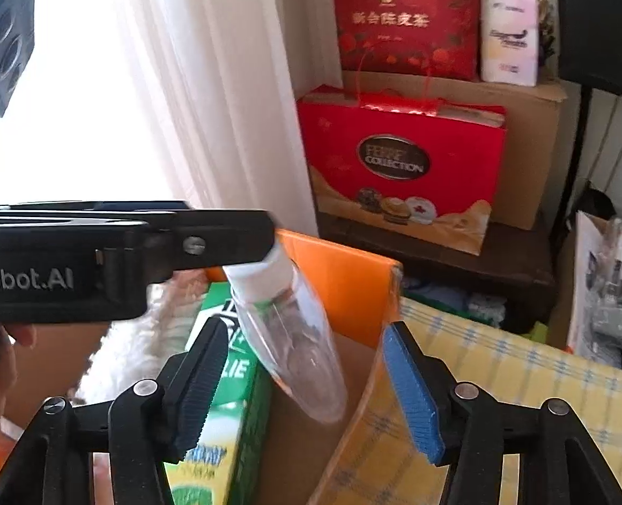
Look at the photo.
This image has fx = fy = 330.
What's the camera depth reading for pixel (x=242, y=477)?
(1) 14 centimetres (2) 28 centimetres
1
Has pixel (x=517, y=381) got more than 30 centimetres of space between it and the camera?
(1) Yes (2) No
2
What depth does the camera see pixel (x=317, y=45) at?
(1) 13 centimetres (2) 47 centimetres (3) 24 centimetres
2
Find which of pixel (x=454, y=394) and pixel (x=283, y=463) lies farther from the camera.
(1) pixel (x=454, y=394) (2) pixel (x=283, y=463)
2
